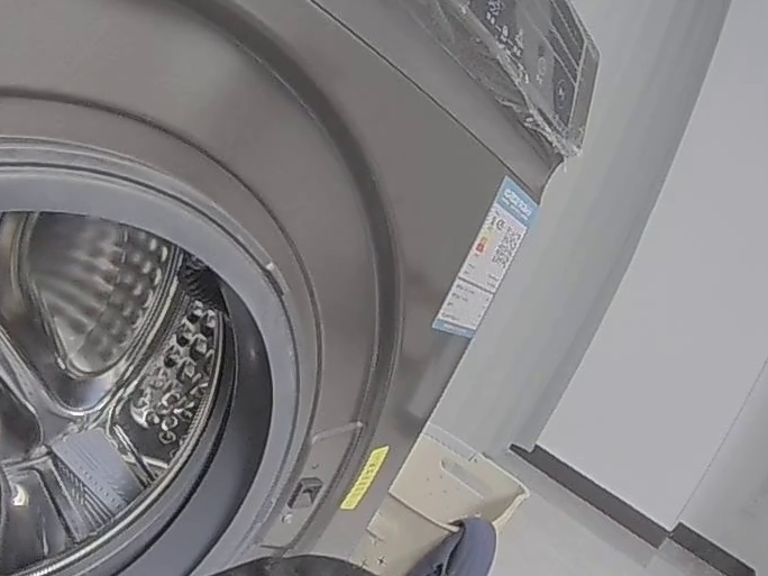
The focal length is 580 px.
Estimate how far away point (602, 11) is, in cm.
139.1
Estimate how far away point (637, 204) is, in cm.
215.2
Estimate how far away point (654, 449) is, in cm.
214.3
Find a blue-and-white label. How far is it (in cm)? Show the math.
Position in the image: (511, 212)
Edge pixels: (453, 333), (523, 190)
Size in pixels = √((523 − 453)² + (333 − 190)²) = 159 px
Actual size ≈ 11.0 cm
Depth = focal length × actual size / size in pixels = 580 × 11.0 / 159 = 40.1 cm
